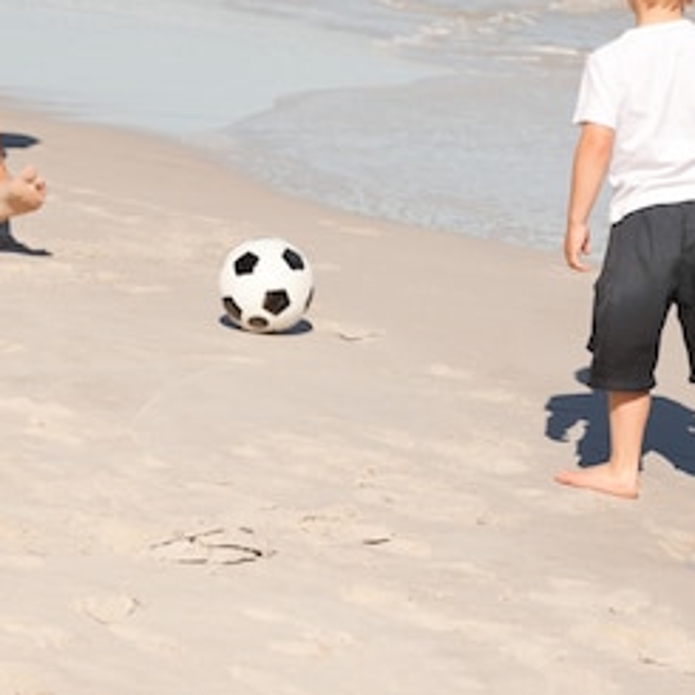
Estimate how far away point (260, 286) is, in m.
12.156
